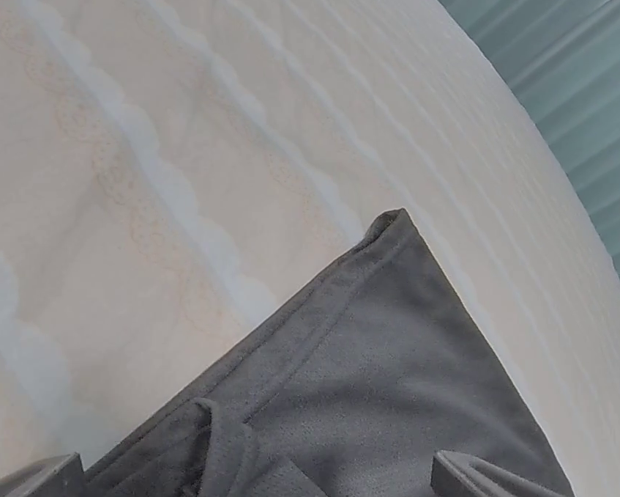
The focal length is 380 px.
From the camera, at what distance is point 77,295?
0.102m

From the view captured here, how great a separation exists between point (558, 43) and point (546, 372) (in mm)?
1344

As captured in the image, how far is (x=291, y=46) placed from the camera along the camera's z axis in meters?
0.269

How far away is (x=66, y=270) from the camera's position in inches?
4.05

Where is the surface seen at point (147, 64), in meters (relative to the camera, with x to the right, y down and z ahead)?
(-0.077, -0.092, 0.166)

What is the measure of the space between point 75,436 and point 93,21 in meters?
0.189

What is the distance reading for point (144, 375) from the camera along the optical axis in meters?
0.105

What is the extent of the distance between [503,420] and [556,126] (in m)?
1.404

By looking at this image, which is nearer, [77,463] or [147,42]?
[77,463]

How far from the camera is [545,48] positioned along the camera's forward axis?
3.840 feet

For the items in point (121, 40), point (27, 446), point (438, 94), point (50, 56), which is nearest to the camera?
point (27, 446)

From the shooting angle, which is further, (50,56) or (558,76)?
(558,76)

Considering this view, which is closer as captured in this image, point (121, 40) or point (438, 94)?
point (121, 40)

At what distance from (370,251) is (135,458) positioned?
0.145 m

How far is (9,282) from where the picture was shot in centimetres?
8.9

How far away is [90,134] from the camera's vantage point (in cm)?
12.9

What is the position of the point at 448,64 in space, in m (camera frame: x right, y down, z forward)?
(0.236, -0.306, 0.600)

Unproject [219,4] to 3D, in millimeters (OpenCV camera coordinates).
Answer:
(-59, -175, 241)

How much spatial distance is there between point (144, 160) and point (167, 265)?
0.046 meters

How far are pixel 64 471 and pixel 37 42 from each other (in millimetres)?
170

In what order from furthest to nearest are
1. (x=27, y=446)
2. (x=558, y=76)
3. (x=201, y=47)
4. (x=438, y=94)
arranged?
(x=558, y=76) > (x=438, y=94) > (x=201, y=47) > (x=27, y=446)

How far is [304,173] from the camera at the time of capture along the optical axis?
201mm

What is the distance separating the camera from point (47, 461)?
0.070 meters
